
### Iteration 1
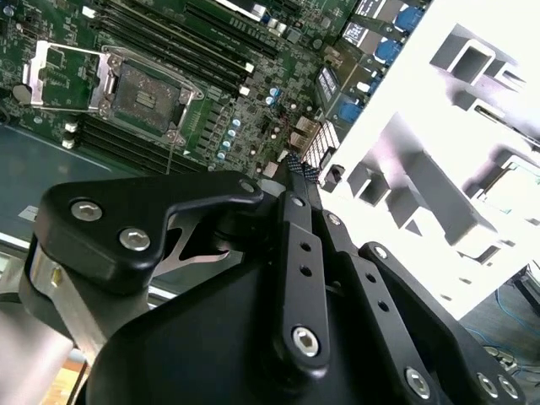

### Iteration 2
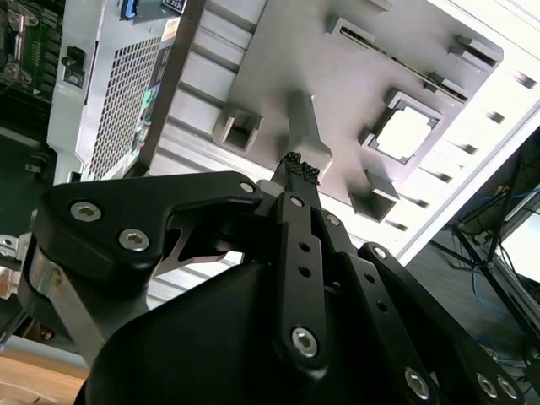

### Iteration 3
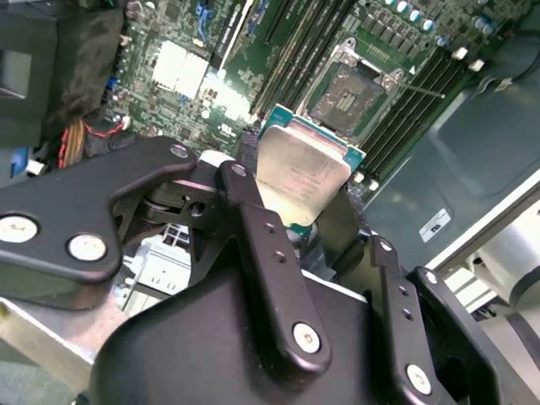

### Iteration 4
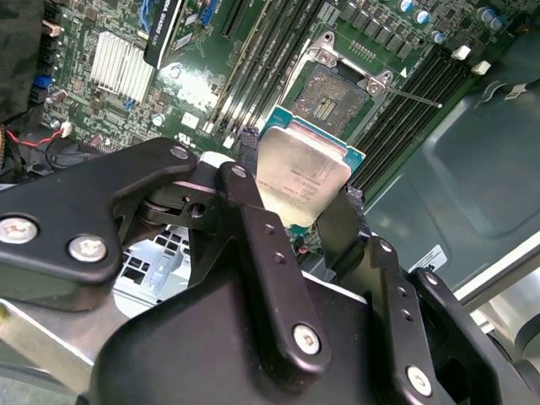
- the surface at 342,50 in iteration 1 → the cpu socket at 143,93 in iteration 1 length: 19.6 cm
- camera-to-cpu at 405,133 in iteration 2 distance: 33.5 cm
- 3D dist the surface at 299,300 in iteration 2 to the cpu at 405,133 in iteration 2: 30.5 cm
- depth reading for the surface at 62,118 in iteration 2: 18.4 cm
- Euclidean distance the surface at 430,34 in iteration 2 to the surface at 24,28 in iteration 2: 36.6 cm
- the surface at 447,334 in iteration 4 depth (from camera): 9.6 cm
